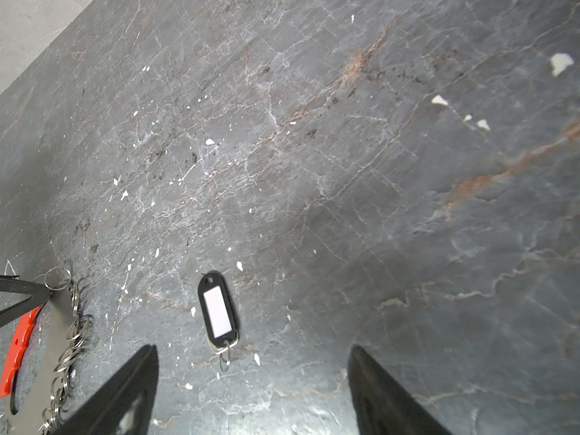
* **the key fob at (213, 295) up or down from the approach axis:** Down.
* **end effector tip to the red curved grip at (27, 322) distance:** 13.0 inches.
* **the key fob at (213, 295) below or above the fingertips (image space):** Above.
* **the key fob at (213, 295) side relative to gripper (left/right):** Left.
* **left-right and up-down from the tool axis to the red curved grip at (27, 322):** Left by 10.5 inches and down by 5.5 inches.
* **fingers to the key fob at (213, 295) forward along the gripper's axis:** 2.8 inches.
